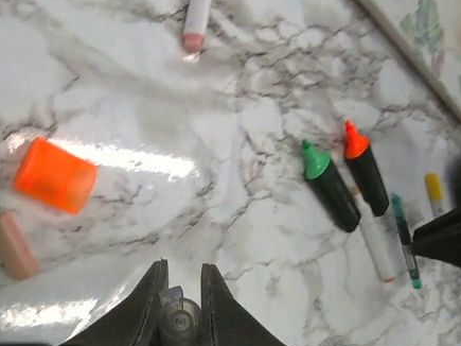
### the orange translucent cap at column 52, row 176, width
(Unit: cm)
Roughly 3.1 centimeters.

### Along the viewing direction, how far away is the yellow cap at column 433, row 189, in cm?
Roughly 45.6 centimeters.

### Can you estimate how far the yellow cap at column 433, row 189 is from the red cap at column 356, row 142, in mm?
Roughly 175 millimeters.

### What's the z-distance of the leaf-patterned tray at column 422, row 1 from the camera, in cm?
Roughly 41.3 centimeters.

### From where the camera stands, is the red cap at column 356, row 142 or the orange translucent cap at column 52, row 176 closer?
The orange translucent cap.

